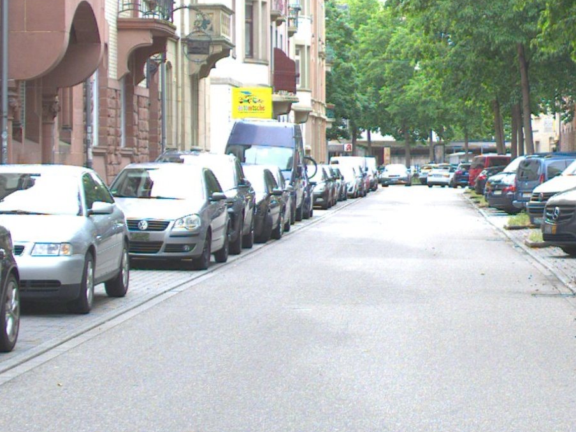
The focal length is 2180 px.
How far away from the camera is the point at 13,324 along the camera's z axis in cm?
1701

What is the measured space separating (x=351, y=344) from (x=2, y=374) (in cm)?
369

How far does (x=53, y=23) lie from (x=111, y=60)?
370 centimetres

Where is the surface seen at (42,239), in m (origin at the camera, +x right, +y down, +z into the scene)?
(-2.32, 0.22, 20.81)

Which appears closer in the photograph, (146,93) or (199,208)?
(199,208)

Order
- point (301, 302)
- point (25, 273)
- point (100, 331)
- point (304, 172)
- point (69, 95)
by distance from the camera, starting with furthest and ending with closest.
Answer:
1. point (304, 172)
2. point (69, 95)
3. point (301, 302)
4. point (100, 331)
5. point (25, 273)

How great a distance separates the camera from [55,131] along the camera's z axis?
3697 centimetres

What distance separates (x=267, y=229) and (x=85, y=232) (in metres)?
17.5

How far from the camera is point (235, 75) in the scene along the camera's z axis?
71572mm

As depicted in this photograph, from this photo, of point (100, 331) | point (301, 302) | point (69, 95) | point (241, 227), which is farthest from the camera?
point (69, 95)

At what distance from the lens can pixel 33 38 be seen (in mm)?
33365

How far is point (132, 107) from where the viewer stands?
45.2 meters

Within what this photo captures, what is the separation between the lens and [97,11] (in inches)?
1428

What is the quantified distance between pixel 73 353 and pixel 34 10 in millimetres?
16914

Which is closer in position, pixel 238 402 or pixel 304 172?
pixel 238 402

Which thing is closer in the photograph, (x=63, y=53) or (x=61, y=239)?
(x=61, y=239)

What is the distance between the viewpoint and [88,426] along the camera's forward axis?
12416 mm

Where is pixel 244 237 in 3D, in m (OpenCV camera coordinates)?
(-0.65, 0.33, 33.19)

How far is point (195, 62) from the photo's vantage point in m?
56.3

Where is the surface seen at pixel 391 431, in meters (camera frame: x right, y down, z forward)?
(0.59, 1.21, 12.36)

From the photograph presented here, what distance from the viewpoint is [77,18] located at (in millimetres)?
33359

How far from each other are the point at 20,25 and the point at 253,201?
4.99 metres

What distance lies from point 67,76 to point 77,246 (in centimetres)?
1640
